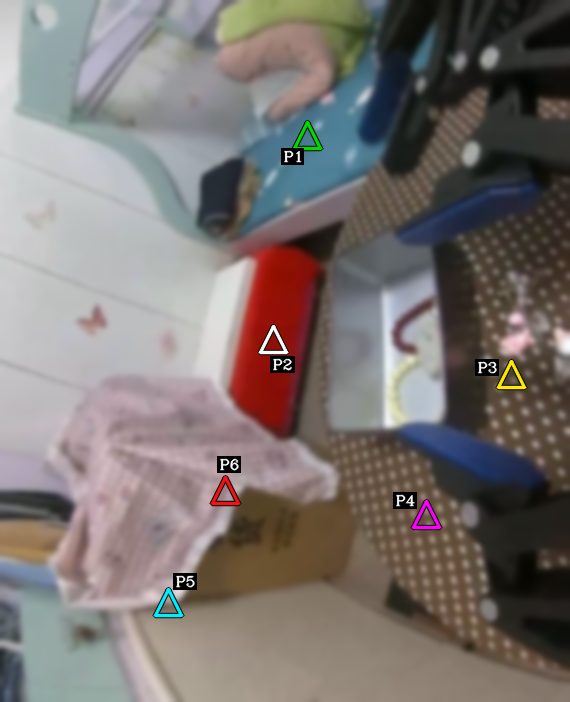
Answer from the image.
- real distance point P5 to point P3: 87.2cm
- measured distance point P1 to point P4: 133.3cm
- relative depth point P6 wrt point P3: 53.3cm
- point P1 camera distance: 116.3cm
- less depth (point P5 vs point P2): point P5
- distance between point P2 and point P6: 73.7cm
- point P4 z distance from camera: 23.0cm
